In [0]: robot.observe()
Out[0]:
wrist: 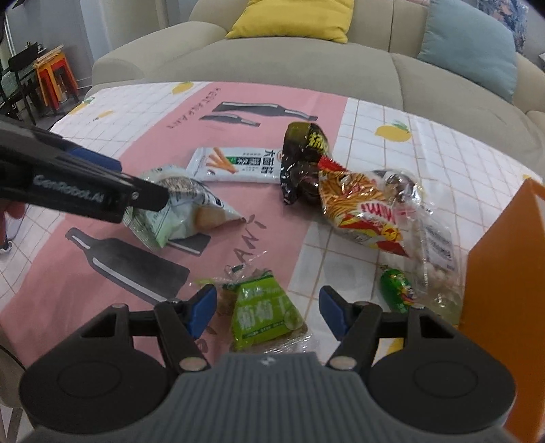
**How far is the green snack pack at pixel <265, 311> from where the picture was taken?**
It's about 15.9 cm away.

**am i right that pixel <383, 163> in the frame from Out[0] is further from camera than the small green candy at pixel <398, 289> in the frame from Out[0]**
Yes.

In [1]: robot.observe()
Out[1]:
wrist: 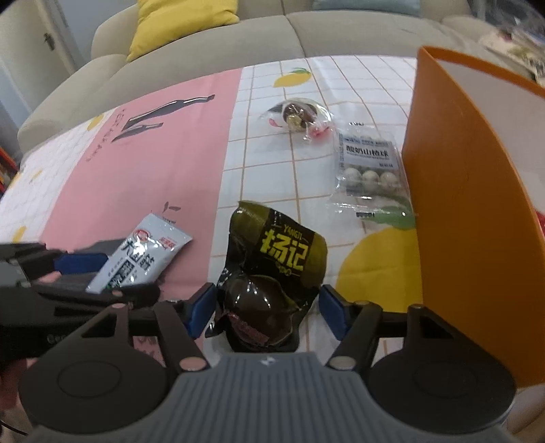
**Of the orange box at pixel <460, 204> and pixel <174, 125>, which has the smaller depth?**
The orange box at pixel <460, 204>, it seems.

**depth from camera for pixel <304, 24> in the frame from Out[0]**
The depth is 66.2 cm.

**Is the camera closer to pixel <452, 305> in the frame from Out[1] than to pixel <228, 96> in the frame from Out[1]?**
Yes.

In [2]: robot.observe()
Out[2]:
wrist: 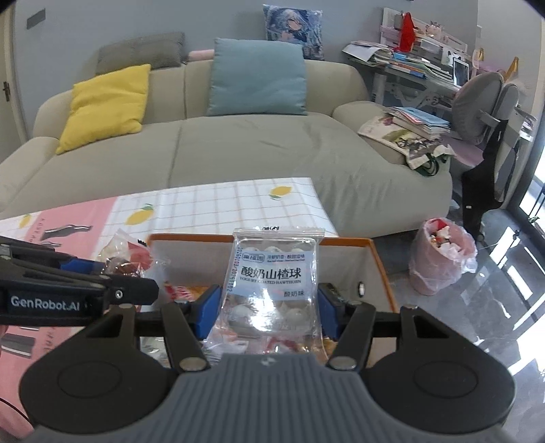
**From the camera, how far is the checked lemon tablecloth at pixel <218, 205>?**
56.0 cm from the camera.

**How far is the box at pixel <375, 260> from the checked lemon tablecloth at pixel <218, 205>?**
I'd say 37.2 cm.

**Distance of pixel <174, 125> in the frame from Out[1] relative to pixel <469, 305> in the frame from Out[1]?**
Just about 37.5 cm.

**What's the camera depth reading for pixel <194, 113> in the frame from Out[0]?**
The camera is 38.9 cm from pixel <194, 113> in the frame from Out[0].

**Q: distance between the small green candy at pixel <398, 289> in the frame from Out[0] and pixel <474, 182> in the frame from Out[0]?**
Looks like 25.8 cm.

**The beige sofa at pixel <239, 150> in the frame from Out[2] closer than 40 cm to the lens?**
No.

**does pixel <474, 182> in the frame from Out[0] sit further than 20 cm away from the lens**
Yes.

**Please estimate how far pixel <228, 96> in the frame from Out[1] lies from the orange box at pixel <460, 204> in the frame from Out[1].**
It's about 34.2 cm.

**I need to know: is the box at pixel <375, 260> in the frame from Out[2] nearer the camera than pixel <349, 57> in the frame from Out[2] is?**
Yes.

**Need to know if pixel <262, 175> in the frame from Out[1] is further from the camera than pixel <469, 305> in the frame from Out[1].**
Yes.

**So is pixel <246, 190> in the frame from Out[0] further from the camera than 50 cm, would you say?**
No.

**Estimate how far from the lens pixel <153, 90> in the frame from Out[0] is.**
I'd say 48.9 cm.

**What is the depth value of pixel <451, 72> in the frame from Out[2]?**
108.6 cm.

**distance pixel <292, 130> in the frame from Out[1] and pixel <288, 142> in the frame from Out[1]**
1.4 cm

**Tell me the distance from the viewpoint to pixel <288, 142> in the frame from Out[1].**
25.6 cm from the camera.

